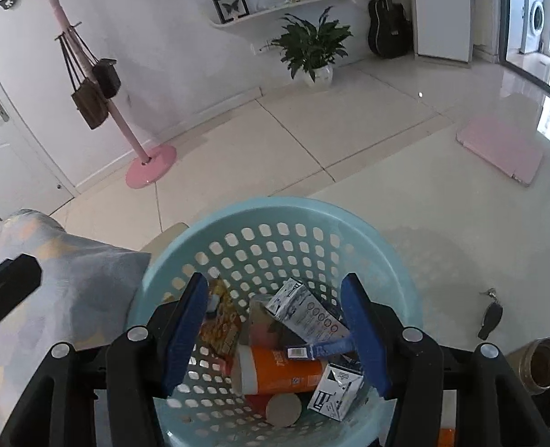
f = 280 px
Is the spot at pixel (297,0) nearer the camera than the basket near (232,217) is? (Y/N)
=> N
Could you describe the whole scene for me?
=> The view looks down past a black gripper into a light teal basket full of small packaged items, including an orange container with a white end. Around it is a room with pale floor tiles and white walls, where a pink stand holds small dark bags. Further back are a leafy potted plant and a black guitar-shaped object, with a pink flat item lying on the floor to the right.
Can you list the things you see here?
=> There's a teal basket with packages and an orange container in it, a pink stand with small bags hanging from it, a potted plant, a black guitar-shaped object, a pink flat item on the floor, and a black gripper.
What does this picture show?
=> A black two-fingered gripper is reaching into a pale teal, perforated plastic basket holding assorted packages and containers on a tiled floor.
